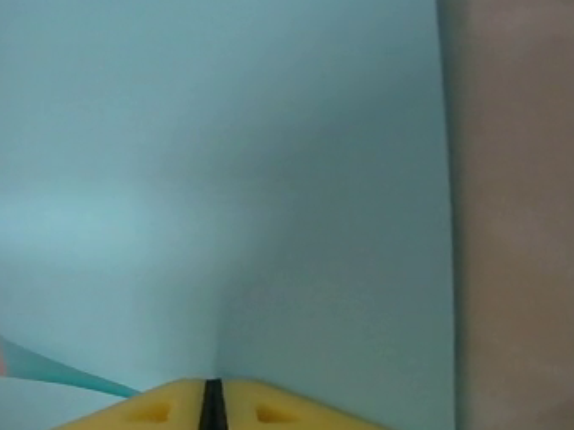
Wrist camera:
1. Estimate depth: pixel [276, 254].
About 8.3 cm
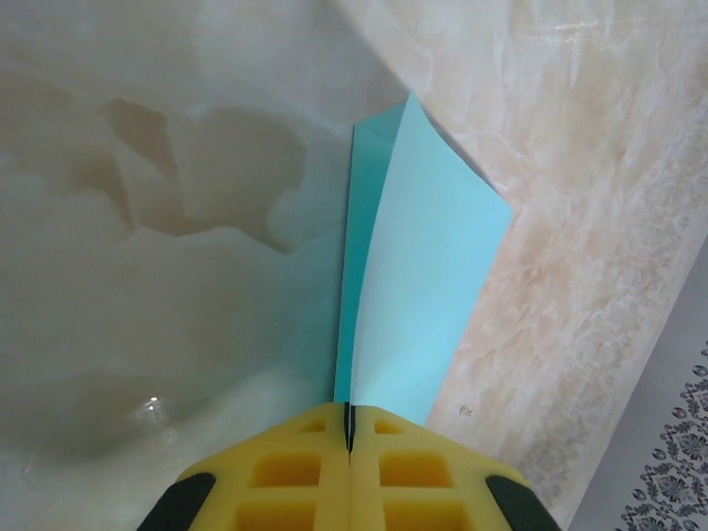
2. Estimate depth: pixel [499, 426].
About 23.8 cm
